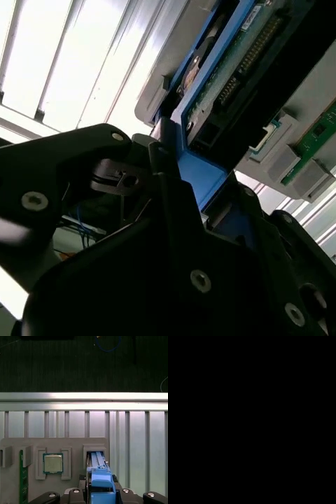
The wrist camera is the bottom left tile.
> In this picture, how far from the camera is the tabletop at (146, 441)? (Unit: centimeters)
Depth: 27.4 cm.
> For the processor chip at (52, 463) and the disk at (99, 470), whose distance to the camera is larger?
The farther one is the processor chip.
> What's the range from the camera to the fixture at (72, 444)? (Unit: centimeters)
Somewhere near 26.2 cm.
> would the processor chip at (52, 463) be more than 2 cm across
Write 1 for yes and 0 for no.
1
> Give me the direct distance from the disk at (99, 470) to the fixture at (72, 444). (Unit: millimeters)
Approximately 139 mm.
